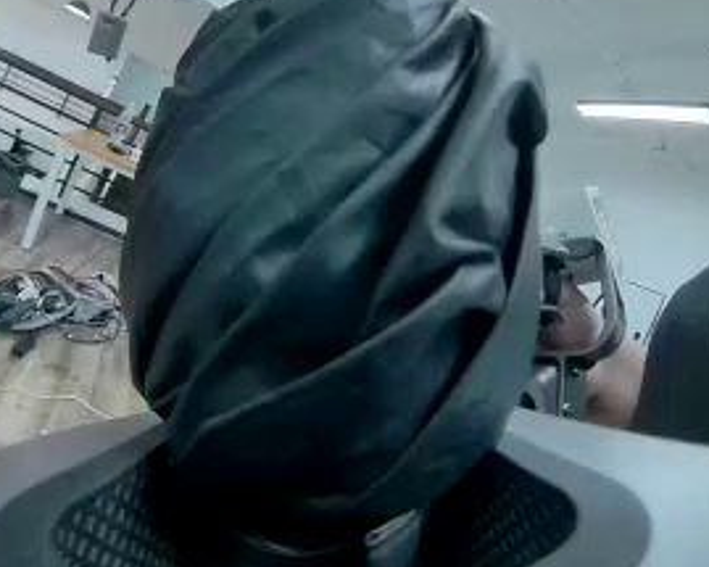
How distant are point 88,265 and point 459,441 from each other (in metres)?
3.05

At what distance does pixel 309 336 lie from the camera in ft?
0.24

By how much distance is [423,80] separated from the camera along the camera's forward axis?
2.78 inches

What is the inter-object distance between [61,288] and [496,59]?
7.229 feet

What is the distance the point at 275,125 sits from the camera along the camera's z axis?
0.224 ft

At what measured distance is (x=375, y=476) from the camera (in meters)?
0.08

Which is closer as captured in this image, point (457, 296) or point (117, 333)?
point (457, 296)

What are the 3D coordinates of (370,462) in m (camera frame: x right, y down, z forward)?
(0.004, 0.035, 0.078)

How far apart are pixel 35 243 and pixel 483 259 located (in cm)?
307.4

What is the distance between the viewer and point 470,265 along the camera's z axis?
0.242 feet

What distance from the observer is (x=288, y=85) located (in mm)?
68

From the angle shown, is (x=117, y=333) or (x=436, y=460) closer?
(x=436, y=460)

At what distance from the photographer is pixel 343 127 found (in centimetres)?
6.9

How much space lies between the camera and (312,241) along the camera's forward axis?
0.223ft

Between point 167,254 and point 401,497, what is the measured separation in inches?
2.69

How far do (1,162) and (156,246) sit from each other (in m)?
3.81

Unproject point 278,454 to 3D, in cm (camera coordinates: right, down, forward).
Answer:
(-1.4, 3.3, 7.4)

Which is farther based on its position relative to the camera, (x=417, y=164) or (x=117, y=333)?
(x=117, y=333)

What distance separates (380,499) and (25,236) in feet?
9.62

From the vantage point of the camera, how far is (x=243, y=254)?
0.07 m

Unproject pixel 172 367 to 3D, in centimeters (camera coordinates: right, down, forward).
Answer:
(-3.7, 1.8, 7.7)
